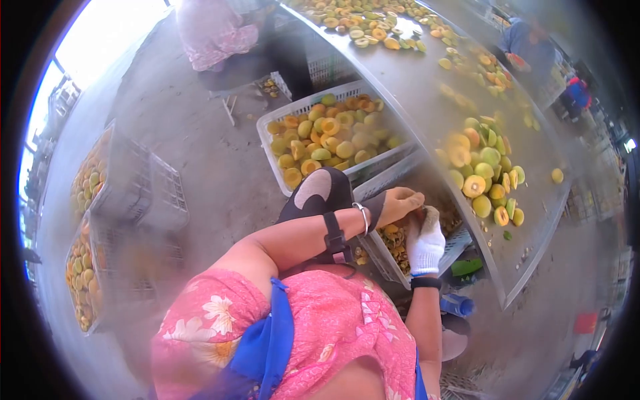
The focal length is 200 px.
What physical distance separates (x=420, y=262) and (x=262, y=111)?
3.371 feet

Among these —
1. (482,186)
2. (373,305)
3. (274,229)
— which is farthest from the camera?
(482,186)

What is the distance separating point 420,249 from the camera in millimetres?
372

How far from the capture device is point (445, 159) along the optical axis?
449mm

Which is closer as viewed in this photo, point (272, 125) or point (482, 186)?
point (482, 186)

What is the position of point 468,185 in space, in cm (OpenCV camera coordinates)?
(36.4, -3.5, 44.5)

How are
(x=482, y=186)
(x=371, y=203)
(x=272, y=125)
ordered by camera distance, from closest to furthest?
1. (x=371, y=203)
2. (x=482, y=186)
3. (x=272, y=125)

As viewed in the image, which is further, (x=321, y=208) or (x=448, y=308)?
(x=448, y=308)

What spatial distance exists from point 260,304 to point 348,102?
0.77 meters

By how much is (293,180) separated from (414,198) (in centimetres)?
39.5

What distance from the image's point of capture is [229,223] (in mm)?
823

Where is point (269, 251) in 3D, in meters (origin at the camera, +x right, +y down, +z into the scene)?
(-0.100, 0.086, 0.319)

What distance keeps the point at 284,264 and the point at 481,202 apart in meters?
0.50

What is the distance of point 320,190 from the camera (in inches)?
17.80

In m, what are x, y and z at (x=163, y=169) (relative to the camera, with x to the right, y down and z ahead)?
(-0.799, -0.140, 0.731)

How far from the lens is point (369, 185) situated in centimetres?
62.7

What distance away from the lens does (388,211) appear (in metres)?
0.37

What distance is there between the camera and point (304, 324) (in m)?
0.19

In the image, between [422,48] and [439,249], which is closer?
[439,249]

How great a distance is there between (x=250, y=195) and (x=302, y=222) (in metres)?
0.62

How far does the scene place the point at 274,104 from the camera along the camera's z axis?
1017 mm

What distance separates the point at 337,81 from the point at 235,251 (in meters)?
1.09

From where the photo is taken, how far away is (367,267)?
803 mm
